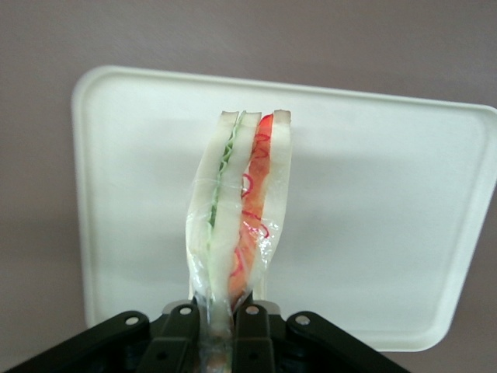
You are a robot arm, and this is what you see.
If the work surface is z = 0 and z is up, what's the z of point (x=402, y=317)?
It's 0.000 metres up.
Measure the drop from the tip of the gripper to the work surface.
The drop is 0.123 metres.
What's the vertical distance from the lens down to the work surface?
It's 0.267 metres up.
